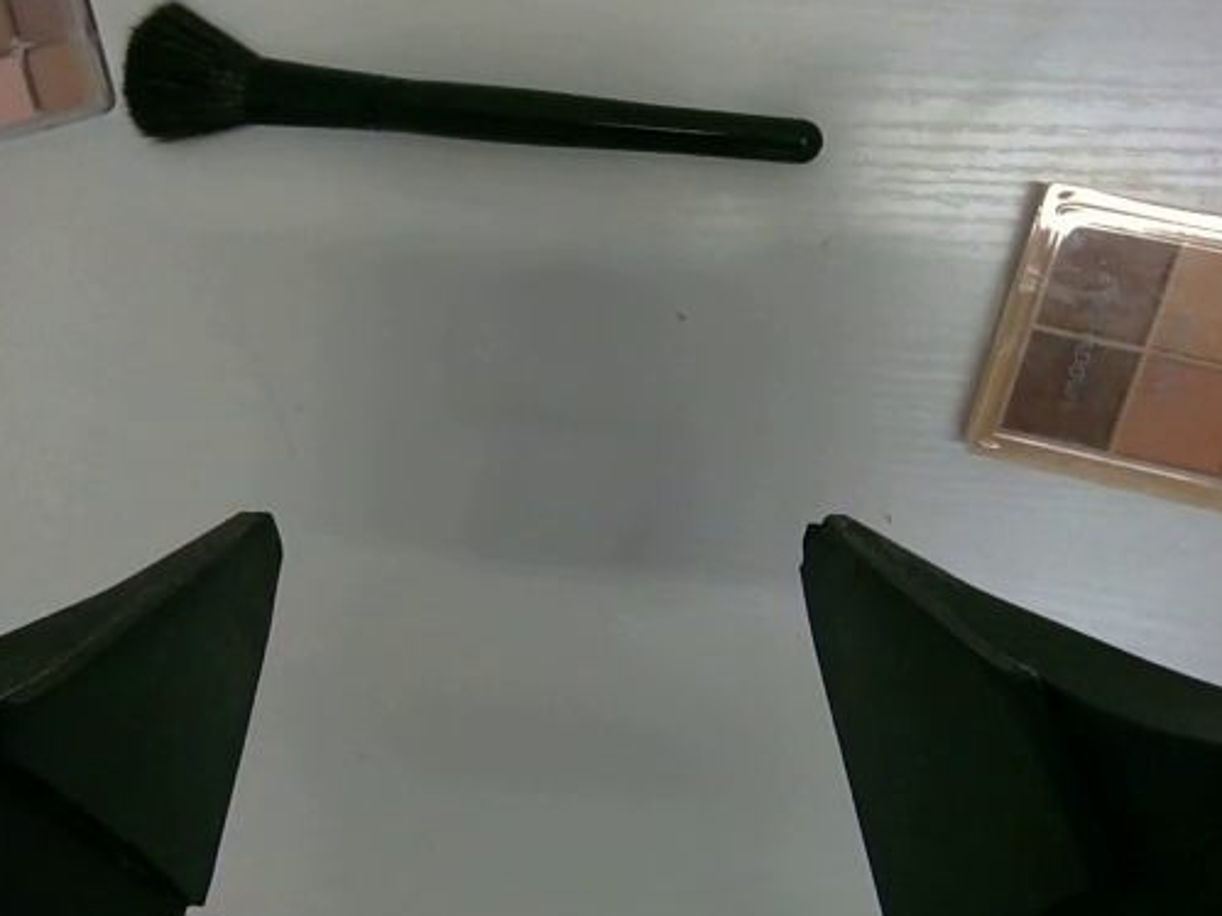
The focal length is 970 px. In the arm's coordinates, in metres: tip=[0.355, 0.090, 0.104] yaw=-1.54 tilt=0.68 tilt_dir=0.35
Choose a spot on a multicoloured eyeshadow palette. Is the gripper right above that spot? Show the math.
Multicoloured eyeshadow palette: at (1157, 339)
Spot straight below the gripper: (653, 381)
Offset right in the image ≈ 0.123 m
Offset up in the image ≈ 0.016 m
Image right, in the arm's axes = (cos(yaw), sin(yaw)) = (cos(-1.54), sin(-1.54)) = (0.031, -1.000)
Image up, in the arm's axes = (-sin(yaw), cos(yaw)) = (1.000, 0.031)
Move = offset right · image right + offset up · image up = 0.123 · (0.031, -1.000) + 0.016 · (1.000, 0.031) = (0.020, -0.123) m
New position = tip + move = (0.355, 0.090) + (0.020, -0.123) = (0.375, -0.033) m
Length of the move = √(0.020² + (-0.123)²) = 0.125 m
Lined up (within 0.02 m)? 0.125 ≥ 0.02, so no
